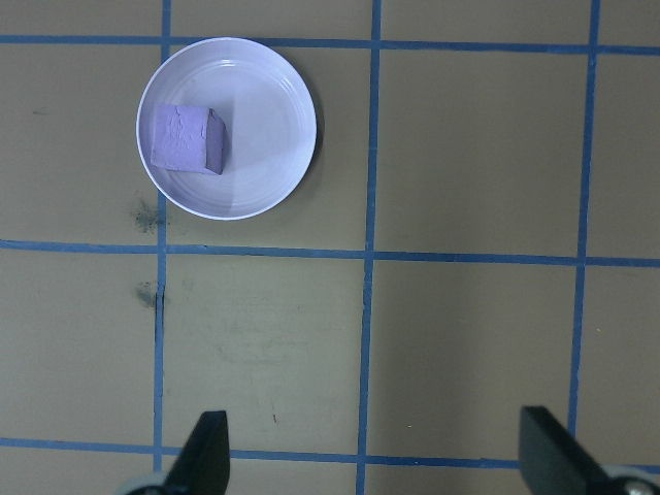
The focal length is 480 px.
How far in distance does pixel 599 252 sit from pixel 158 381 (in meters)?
0.531

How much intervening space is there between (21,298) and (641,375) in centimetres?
72.8

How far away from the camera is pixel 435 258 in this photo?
0.546m

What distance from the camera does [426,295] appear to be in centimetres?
54.8

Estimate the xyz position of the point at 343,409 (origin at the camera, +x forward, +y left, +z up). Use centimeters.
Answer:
(55.5, -0.9, -19.2)

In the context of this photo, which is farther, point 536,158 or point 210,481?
point 536,158

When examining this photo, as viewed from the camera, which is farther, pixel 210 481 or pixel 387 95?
pixel 387 95

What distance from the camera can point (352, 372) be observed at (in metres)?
0.553

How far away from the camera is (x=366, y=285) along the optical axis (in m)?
0.549

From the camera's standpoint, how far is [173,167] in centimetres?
49.2

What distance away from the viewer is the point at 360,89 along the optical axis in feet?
1.779

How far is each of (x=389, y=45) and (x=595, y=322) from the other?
393mm

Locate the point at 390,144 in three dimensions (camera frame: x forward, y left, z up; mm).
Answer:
(543, -62, 114)

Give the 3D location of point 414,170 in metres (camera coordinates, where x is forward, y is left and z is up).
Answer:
(0.544, -0.089, 0.084)

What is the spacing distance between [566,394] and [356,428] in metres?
0.245

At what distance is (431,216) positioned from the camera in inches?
21.46

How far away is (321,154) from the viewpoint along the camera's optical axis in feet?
1.792

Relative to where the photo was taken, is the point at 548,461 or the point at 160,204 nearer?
the point at 548,461

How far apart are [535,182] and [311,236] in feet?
0.858

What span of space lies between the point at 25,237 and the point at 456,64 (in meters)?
0.538

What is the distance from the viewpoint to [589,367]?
0.545 m
